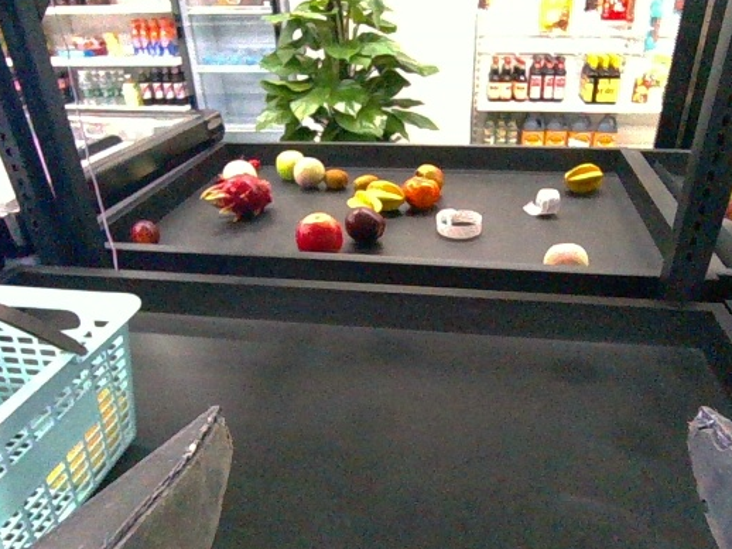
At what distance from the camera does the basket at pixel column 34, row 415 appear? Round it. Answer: 0.51 meters
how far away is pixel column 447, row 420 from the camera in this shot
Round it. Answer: 0.70 meters
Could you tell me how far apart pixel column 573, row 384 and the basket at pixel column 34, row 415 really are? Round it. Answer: 0.62 meters
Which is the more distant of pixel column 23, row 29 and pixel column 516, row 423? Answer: pixel column 23, row 29
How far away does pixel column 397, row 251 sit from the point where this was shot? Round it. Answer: 1.14 meters
